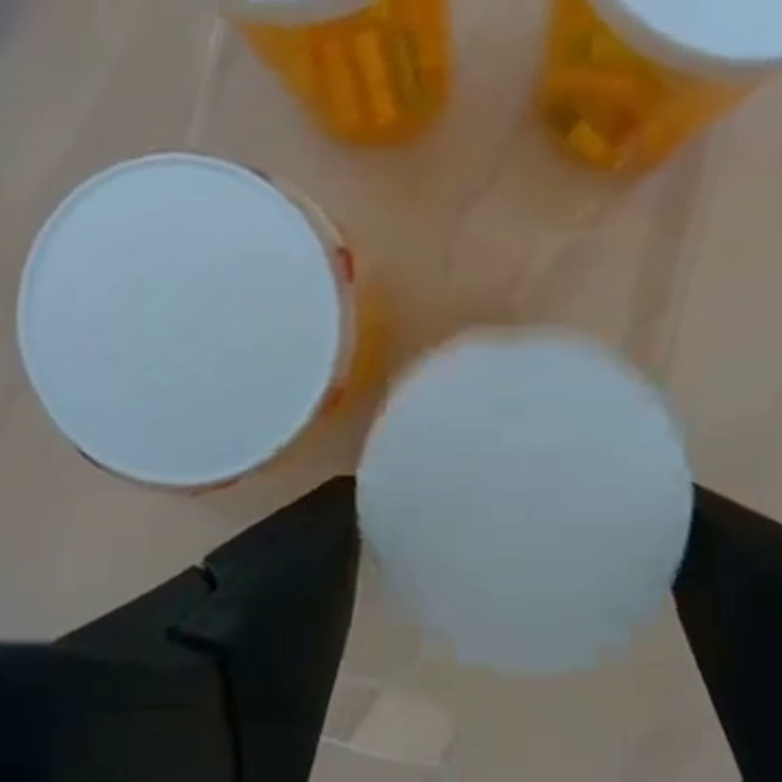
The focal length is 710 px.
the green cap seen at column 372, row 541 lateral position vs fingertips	green cap not found
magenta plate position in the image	not in frame
